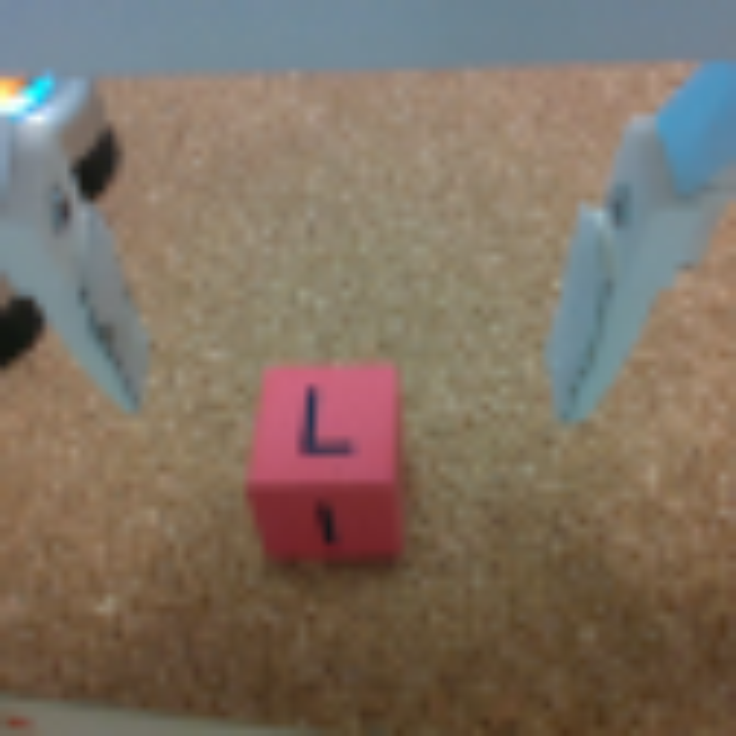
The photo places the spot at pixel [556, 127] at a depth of 345 millimeters.
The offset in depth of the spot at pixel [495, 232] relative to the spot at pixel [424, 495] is 63 millimeters.
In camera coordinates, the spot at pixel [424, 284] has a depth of 297 millimeters.
